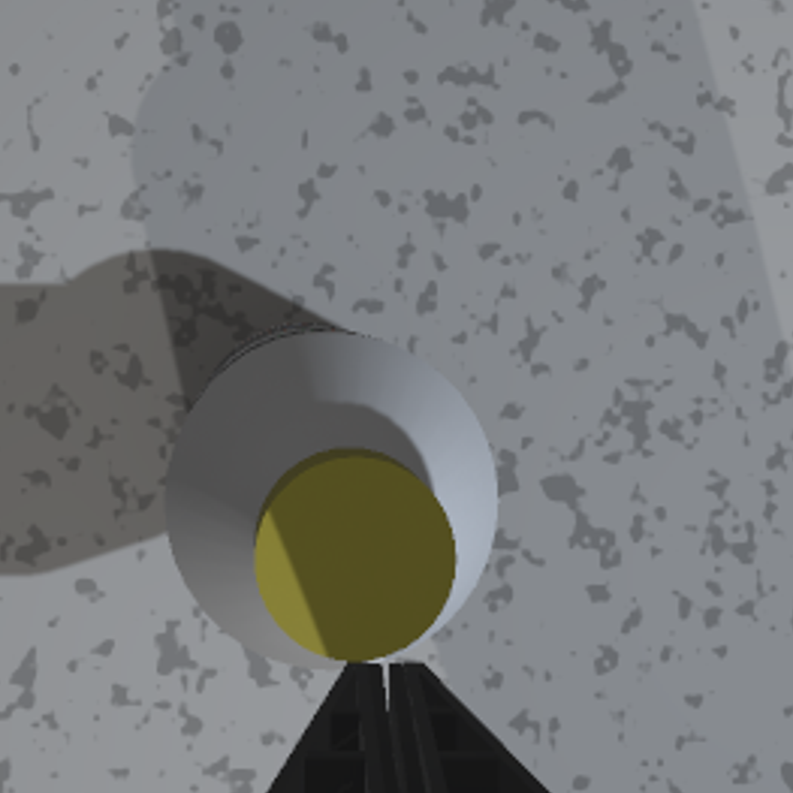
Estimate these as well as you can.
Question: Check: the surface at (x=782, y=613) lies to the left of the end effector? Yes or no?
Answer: no

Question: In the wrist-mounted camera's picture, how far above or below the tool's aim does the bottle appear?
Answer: up by 0.011 m

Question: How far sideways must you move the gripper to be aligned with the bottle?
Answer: left by 0.005 m

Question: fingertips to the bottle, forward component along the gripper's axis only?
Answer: 0.035 m

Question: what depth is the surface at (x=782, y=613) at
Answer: 0.381 m

